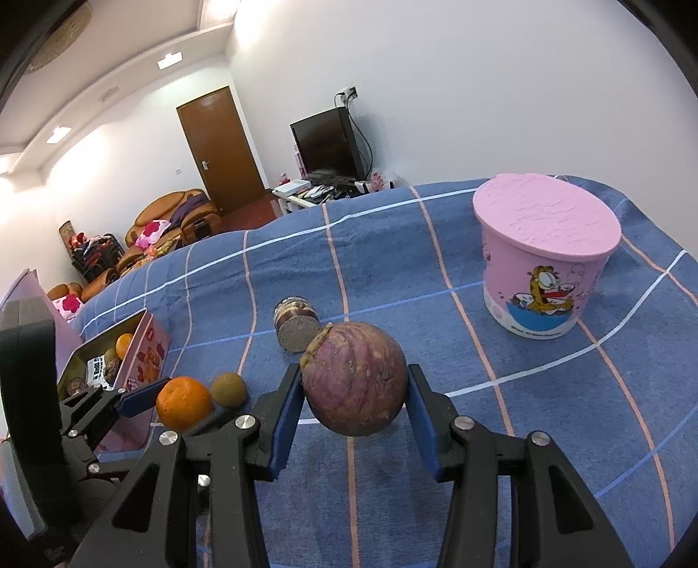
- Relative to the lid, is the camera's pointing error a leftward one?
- yes
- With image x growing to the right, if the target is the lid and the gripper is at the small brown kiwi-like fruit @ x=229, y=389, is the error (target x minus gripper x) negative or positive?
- positive
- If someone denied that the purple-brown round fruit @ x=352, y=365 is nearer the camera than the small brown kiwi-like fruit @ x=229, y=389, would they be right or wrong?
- wrong
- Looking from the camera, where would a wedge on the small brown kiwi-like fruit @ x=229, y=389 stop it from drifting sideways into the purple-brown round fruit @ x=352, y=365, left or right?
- right
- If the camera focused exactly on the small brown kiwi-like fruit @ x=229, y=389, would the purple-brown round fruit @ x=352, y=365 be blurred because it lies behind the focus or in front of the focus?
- in front of the focus
